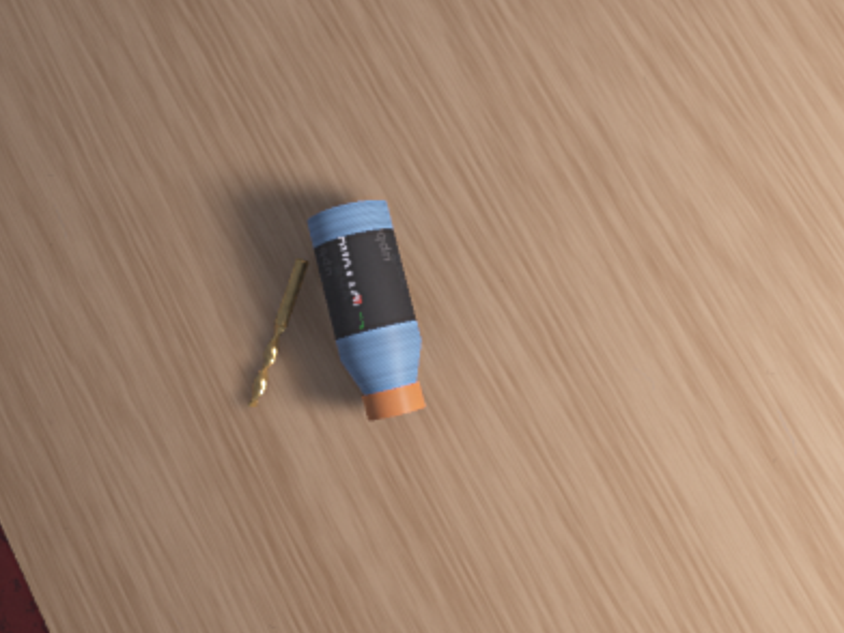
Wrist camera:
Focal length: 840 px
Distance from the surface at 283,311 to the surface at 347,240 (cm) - 6.8 centimetres
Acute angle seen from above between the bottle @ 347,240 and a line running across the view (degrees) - 76 degrees
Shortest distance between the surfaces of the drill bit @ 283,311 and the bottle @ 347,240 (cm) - 1.5 centimetres
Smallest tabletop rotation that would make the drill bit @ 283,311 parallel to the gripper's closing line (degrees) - 70 degrees
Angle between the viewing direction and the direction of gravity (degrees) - 11 degrees
